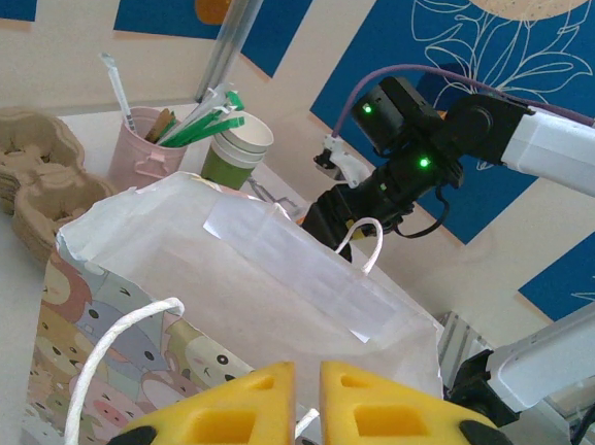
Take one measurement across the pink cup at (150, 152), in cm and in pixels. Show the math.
Real size ≈ 8.4 cm
Edge pixels: (117, 143), (180, 161)
Apparent size = √((180 - 117)² + (161 - 143)²) = 66 px
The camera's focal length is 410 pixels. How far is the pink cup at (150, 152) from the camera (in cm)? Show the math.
Depth = focal length × real size / apparent size = 410 × 8.4 / 66 = 52.2 cm
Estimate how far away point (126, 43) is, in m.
0.699
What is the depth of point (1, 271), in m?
0.429
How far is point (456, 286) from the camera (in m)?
0.812
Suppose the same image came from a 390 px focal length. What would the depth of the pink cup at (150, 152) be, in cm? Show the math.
Depth = focal length × real size / apparent size = 390 × 8.4 / 66 = 49.6 cm
